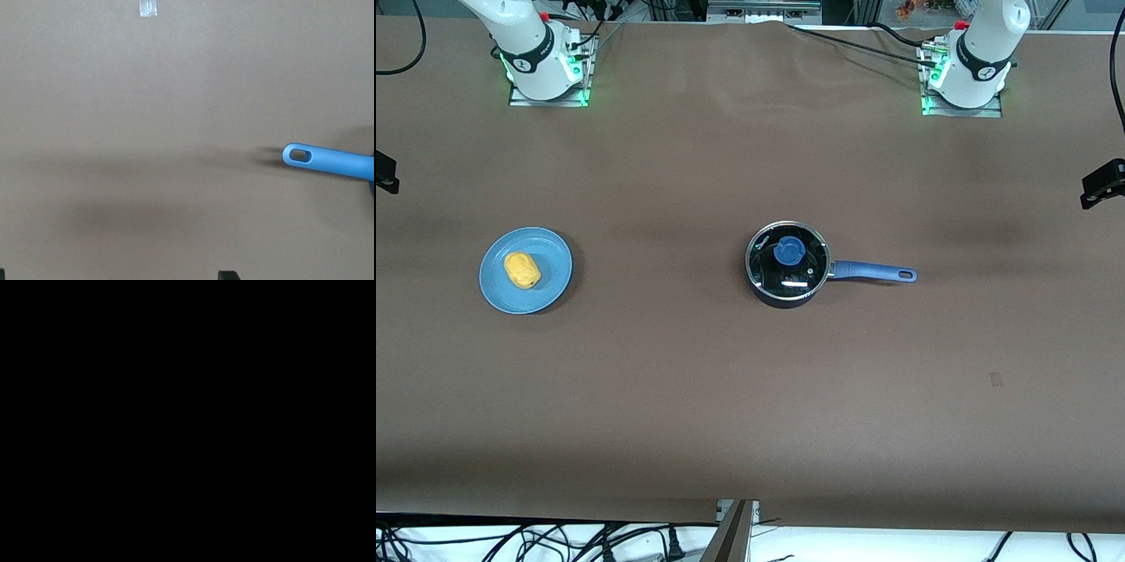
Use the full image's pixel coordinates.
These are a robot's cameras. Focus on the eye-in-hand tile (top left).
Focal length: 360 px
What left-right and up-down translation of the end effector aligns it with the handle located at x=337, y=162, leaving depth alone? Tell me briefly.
Just 26.5 cm right and 1.0 cm up.
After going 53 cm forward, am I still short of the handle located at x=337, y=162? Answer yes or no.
no
